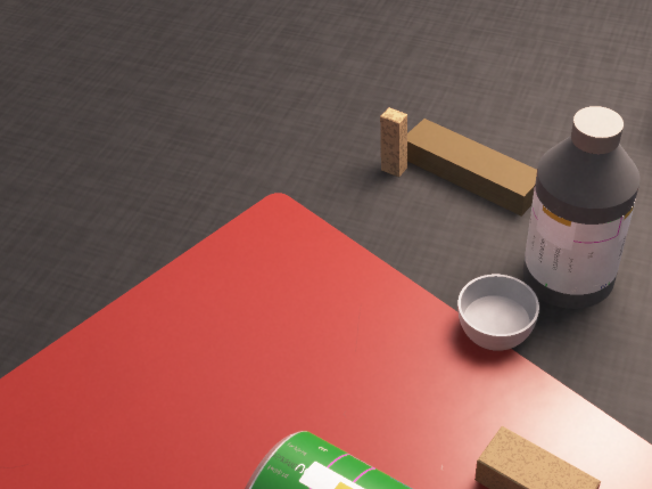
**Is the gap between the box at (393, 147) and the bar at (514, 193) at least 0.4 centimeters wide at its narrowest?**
yep

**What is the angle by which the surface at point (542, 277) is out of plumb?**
around 0°

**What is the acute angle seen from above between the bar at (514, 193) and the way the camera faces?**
around 48°

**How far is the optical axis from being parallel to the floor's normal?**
around 44°

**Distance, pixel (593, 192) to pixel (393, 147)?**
around 19.6 centimeters

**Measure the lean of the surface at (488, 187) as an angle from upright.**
around 1°

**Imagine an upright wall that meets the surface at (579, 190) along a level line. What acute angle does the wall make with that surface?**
around 35°

